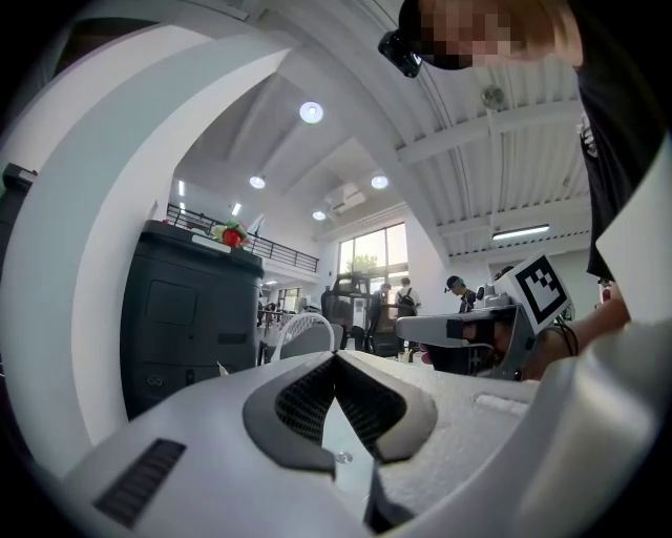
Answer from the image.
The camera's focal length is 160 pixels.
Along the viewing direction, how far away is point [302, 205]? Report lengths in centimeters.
The depth is 641.1 cm.

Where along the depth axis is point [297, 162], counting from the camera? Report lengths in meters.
Looks like 4.494 m.

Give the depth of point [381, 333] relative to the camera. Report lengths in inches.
The camera is 66.8 in from point [381, 333].

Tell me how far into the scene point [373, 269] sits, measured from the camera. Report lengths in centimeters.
604.7 cm.

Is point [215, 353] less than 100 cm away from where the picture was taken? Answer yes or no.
yes

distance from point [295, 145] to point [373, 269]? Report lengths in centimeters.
roughly 498.3 cm

